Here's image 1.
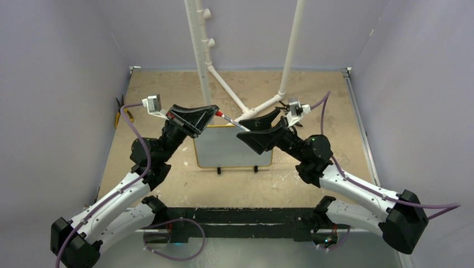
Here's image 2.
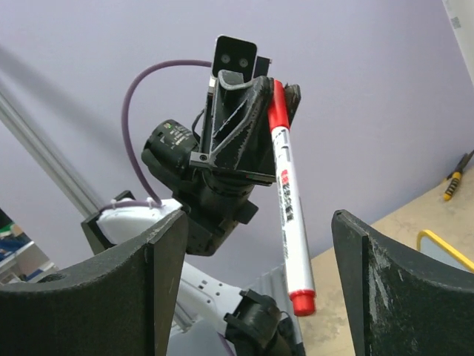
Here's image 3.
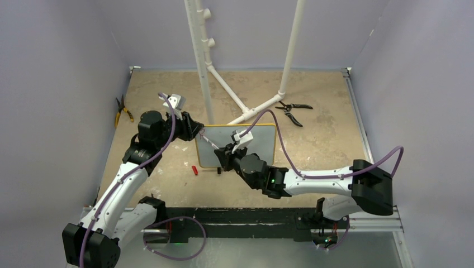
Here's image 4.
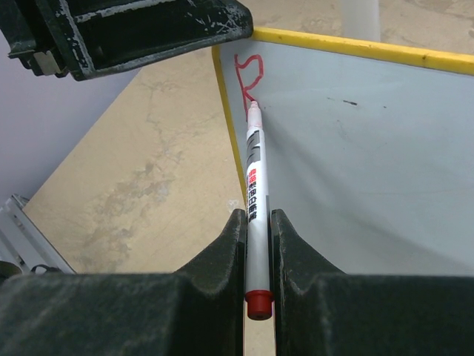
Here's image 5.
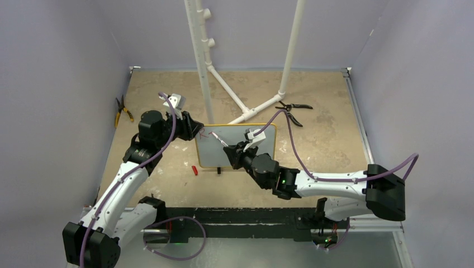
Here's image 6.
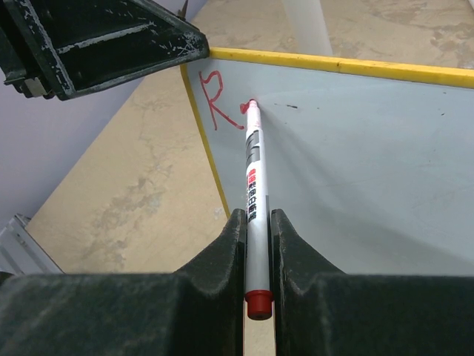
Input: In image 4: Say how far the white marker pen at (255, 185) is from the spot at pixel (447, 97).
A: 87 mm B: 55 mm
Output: A: 87 mm
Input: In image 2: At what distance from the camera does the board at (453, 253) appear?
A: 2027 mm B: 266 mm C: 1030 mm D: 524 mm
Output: B: 266 mm
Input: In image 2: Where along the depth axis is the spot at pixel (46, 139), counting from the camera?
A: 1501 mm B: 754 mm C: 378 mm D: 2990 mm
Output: B: 754 mm
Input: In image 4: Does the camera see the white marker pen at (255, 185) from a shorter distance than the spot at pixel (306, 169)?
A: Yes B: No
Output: A: Yes
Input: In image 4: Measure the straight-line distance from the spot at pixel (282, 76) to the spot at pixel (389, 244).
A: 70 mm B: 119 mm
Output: B: 119 mm
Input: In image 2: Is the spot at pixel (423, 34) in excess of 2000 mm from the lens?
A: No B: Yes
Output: A: No
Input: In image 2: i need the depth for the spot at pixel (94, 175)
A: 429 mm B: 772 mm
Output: B: 772 mm
